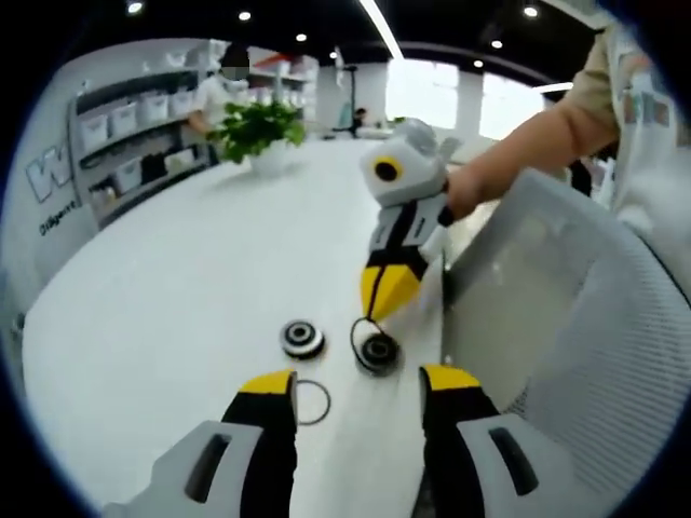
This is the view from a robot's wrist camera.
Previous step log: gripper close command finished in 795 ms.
Guess how far the spot at pixel <364, 416> is from the lens. Report lengths in metres. A rough figure will do. Tell me briefly.
Roughly 0.16 metres.
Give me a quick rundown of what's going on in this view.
A gripper with yellow tips is reaching in from the right and holding a thin black ring by a small dark round part on a white table. Another round part and a loose ring are nearby, with a light-coloured bin along the right edge. Behind the table are shelves of bins and a few people in a bright room.
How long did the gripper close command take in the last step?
It took 795 ms.
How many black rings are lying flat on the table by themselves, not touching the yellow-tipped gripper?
There is one.
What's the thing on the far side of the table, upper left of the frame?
A leafy green potted plant
